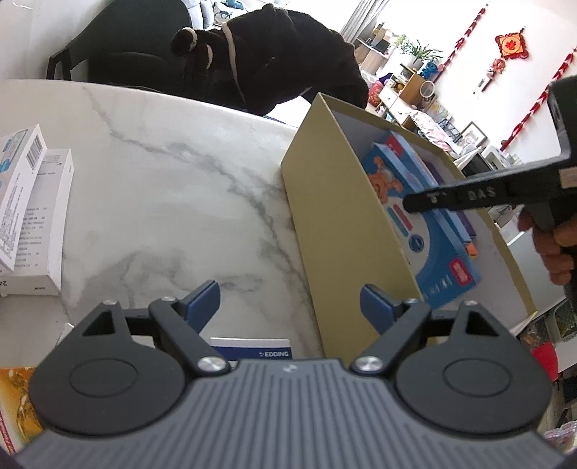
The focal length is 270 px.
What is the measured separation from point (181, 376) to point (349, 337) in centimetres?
15.6

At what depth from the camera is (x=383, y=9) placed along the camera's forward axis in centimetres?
315.4

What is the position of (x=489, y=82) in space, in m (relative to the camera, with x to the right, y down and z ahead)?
(2.045, -1.465, 1.881)

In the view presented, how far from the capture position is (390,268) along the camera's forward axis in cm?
15.7

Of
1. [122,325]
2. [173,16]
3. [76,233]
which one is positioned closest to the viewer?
[122,325]

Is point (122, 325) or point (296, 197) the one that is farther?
point (296, 197)

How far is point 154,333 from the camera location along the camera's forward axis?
86mm

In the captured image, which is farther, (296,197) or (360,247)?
(296,197)

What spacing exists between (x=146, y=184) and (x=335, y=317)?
21.7 cm

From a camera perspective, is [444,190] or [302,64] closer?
[444,190]

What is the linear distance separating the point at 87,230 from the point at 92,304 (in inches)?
2.68

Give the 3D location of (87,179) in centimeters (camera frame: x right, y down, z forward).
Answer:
(-20.2, -4.5, 21.0)

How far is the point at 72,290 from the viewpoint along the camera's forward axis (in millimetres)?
151

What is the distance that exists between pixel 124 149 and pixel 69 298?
17.8cm

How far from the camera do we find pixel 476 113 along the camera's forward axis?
206.5 centimetres

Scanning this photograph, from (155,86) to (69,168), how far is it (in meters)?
0.893

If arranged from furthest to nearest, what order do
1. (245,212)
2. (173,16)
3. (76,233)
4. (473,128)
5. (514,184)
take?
(473,128), (173,16), (245,212), (76,233), (514,184)

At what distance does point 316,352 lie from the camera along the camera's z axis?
0.213 m

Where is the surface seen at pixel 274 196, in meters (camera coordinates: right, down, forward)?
(-0.017, -0.034, 0.310)

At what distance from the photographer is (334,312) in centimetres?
20.5

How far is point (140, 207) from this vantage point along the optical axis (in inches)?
8.80

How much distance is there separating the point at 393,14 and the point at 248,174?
4727 millimetres

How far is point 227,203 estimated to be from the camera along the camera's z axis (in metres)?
0.273
